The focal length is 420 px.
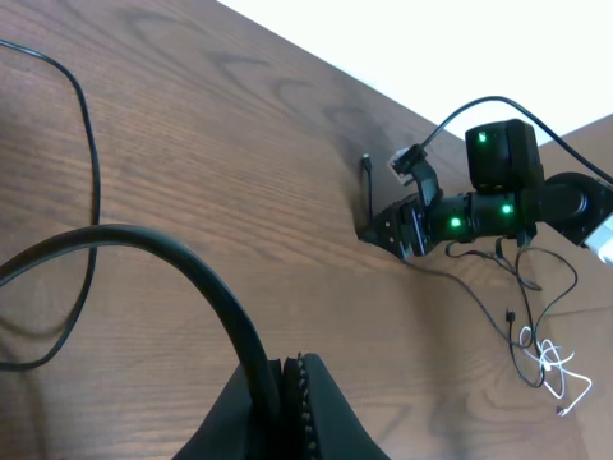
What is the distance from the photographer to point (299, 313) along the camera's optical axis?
18.75 inches

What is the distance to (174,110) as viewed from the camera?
1.448 feet

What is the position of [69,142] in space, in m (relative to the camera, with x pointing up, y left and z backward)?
(0.077, 0.208, -0.351)

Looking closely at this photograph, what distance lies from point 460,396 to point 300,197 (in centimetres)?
40.6

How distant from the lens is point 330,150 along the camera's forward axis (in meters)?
0.619

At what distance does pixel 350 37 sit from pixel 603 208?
1.413ft

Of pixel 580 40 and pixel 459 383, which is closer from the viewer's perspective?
pixel 459 383

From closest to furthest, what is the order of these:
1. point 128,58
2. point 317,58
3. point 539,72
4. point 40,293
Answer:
point 40,293 < point 128,58 < point 317,58 < point 539,72

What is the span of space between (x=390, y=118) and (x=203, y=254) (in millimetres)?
513

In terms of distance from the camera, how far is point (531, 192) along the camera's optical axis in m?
0.445

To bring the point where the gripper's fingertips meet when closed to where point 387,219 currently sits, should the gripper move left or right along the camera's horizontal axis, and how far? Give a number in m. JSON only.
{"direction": "right", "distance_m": 0.110}

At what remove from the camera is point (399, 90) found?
2.618 ft

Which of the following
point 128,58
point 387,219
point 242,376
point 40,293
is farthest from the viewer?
point 387,219

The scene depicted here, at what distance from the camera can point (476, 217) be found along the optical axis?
0.487 meters

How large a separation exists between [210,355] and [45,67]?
0.301m

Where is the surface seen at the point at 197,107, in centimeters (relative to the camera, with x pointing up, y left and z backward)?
(13.9, 12.5, -46.6)

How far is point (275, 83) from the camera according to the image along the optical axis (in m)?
0.578

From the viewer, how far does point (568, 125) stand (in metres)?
1.034

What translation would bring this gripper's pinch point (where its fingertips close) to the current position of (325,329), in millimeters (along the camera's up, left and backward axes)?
(-84, -28, -401)

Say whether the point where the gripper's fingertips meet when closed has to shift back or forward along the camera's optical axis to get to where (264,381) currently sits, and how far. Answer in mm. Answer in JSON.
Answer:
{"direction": "back", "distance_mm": 17}

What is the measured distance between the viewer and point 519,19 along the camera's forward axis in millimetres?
680

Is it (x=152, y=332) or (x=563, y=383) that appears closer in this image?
(x=152, y=332)

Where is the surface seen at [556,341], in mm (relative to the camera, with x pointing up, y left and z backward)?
(-263, -585, -1002)

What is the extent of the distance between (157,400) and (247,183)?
25.0cm

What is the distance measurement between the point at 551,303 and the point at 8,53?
1127 millimetres

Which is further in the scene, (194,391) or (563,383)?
(563,383)

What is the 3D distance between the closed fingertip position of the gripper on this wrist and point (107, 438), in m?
0.280
